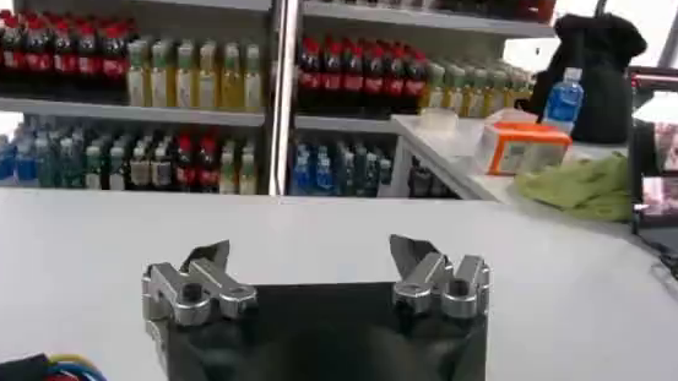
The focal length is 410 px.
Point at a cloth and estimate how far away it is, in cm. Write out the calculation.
Position in the image: (582, 185)
Edges: (570, 162), (575, 214)
Span in pixels = sqrt((575 - 570)**2 + (214 - 162)**2) = 52 px
True span ~ 8.9 cm
Distance = focal length * true span / span in pixels = 410 * 8.9 / 52 = 70.2 cm
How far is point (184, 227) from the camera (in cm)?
49.8
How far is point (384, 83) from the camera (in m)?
1.35
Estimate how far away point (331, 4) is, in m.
1.23
